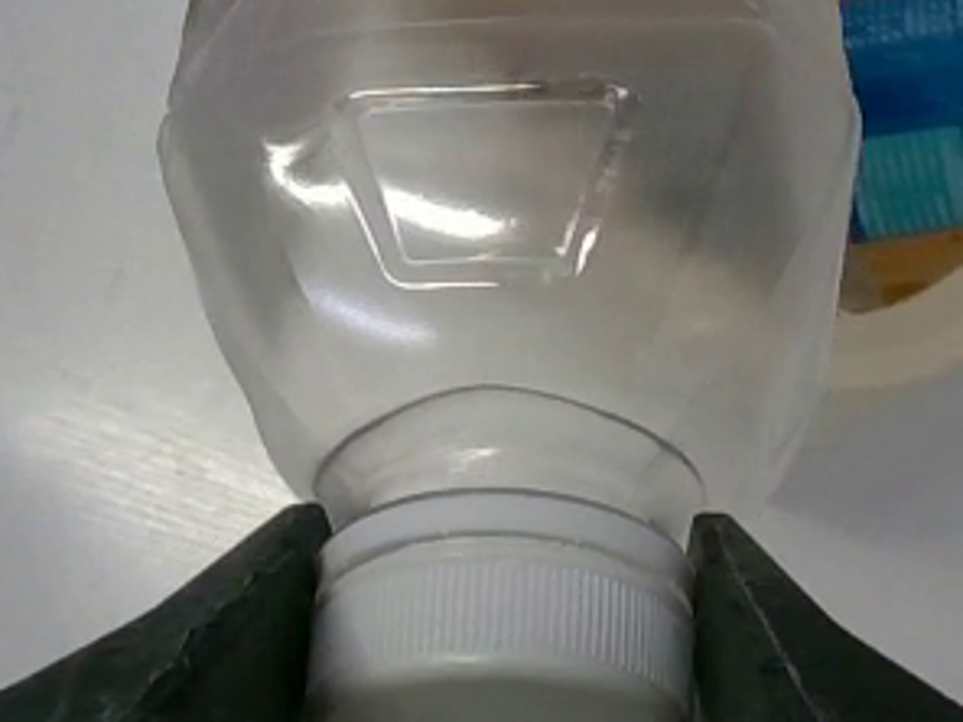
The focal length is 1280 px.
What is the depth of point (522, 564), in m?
0.121
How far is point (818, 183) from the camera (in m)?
0.151
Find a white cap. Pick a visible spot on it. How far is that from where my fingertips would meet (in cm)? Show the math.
Where the fingertips would meet: pixel (505, 541), depth ≈ 14.9 cm
White cap: pixel (502, 645), depth ≈ 11.7 cm
Ahead = object depth - fingertip depth = 11.7 - 14.9 = -3.2 cm
Right of the fingertips ≈ 0.1 cm
Down from the fingertips ≈ 0.5 cm
Total distance = √(ahead² + right² + down²) = √((-3.2)² + 0.1² + 0.5²) = 3.2 cm
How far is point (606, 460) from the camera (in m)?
0.134
